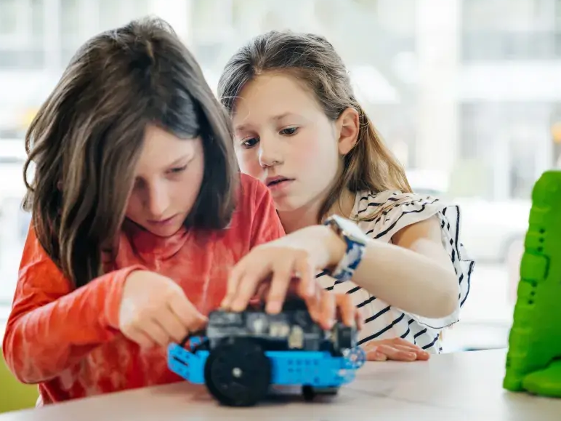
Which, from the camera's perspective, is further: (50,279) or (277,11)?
(277,11)

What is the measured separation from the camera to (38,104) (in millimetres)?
3332

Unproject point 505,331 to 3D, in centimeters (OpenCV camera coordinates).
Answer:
(90, 48, 318)

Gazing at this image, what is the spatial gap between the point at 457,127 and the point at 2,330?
6.17 feet

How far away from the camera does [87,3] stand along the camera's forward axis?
10.6 feet

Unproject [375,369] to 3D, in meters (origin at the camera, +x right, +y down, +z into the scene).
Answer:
(0.13, 0.21, 1.06)

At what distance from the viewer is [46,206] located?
1004 mm

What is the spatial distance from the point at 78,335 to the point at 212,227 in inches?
9.3

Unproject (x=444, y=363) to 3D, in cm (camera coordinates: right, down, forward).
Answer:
(23, 21, 111)

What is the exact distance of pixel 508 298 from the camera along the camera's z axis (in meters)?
3.18

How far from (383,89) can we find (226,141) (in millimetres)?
2295

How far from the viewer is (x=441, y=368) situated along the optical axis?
108cm

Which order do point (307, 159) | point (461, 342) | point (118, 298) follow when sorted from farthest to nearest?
1. point (461, 342)
2. point (307, 159)
3. point (118, 298)

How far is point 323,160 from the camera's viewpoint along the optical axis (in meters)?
1.31

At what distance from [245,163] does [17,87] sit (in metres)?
2.38

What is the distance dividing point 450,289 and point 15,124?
8.58 ft

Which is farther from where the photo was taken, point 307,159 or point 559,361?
point 307,159

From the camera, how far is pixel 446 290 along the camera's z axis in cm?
113

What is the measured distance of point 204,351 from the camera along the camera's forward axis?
864mm

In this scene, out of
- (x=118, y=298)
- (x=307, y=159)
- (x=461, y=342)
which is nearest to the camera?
(x=118, y=298)

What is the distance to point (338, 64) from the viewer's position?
1420 mm

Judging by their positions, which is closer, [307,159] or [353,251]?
[353,251]

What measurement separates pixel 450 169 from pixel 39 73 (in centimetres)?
176
